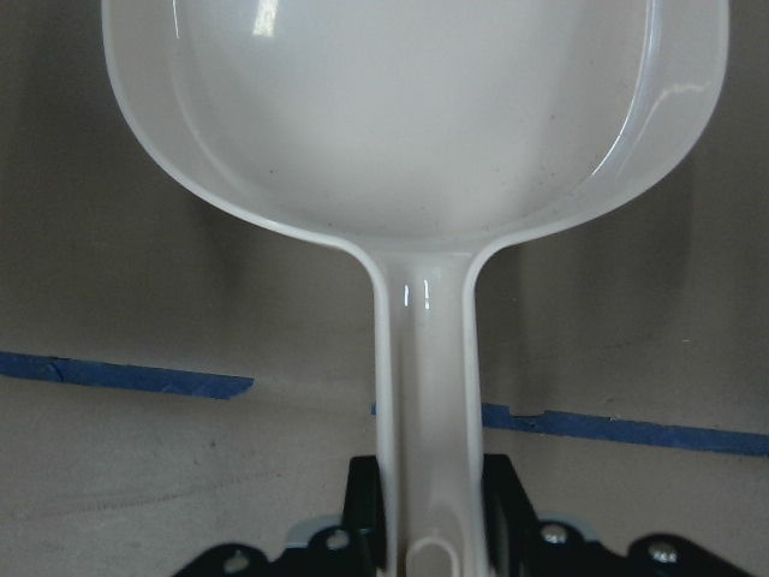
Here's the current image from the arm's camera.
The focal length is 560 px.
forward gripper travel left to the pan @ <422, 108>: 8.9 centimetres.
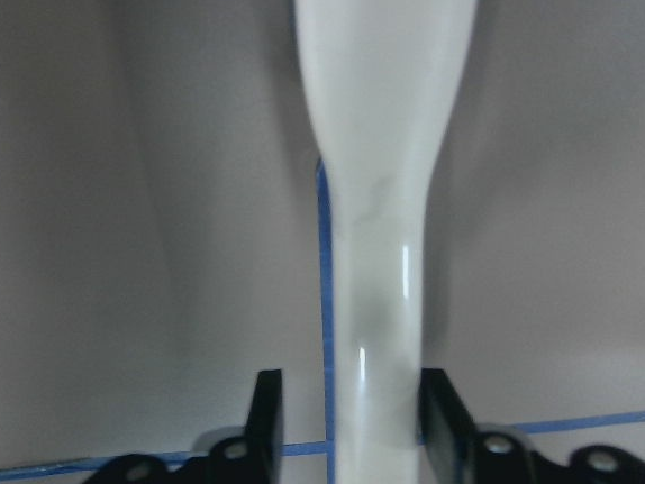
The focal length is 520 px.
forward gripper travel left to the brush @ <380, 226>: 1.4 centimetres.
